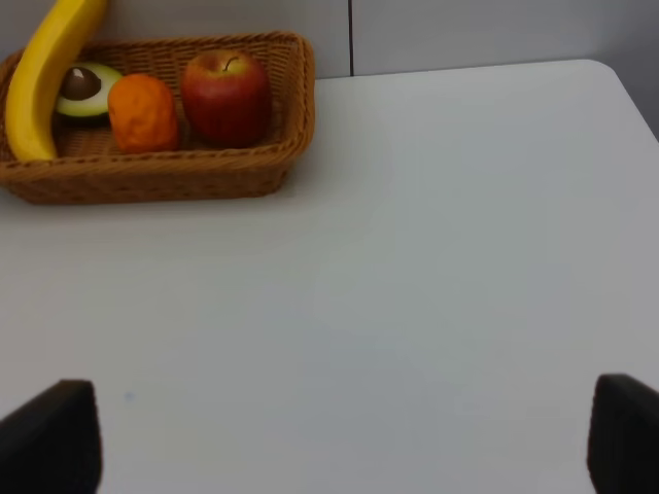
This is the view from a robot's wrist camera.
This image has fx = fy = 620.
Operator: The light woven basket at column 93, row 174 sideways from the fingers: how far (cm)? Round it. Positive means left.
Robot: 19
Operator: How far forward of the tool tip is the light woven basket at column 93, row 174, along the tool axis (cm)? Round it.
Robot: 38
